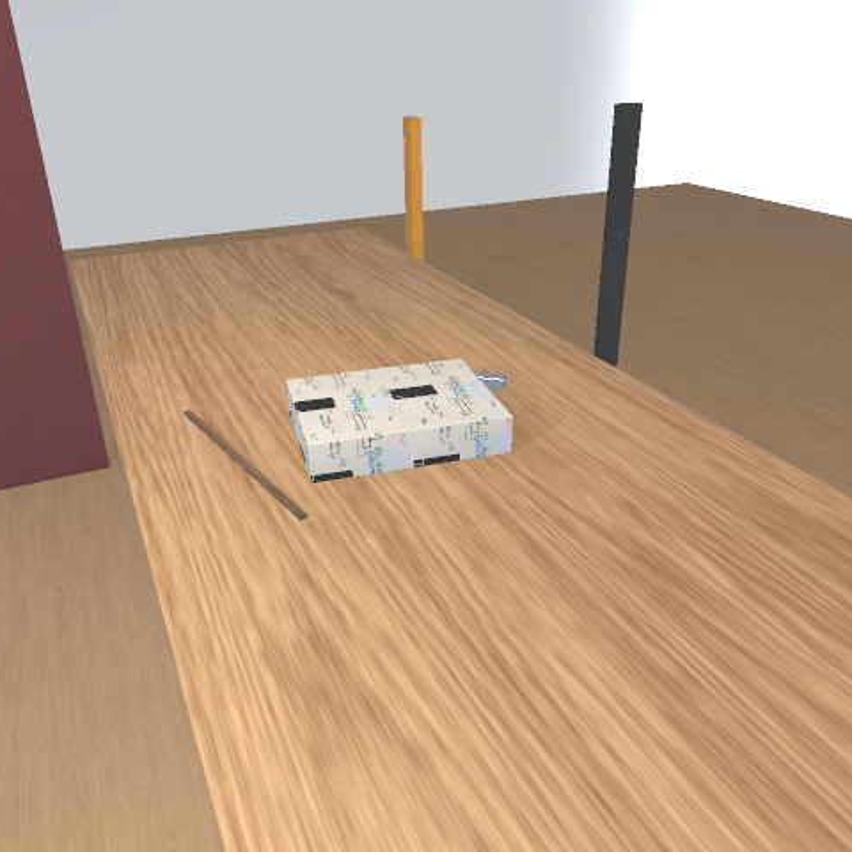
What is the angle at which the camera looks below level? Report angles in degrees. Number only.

26

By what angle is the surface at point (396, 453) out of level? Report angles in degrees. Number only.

90

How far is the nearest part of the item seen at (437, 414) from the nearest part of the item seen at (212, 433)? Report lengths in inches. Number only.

1.3

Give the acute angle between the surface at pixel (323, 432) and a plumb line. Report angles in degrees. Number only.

89

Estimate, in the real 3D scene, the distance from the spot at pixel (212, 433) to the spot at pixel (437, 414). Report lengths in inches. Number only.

10.4

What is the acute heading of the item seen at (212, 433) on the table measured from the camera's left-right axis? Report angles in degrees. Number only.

54

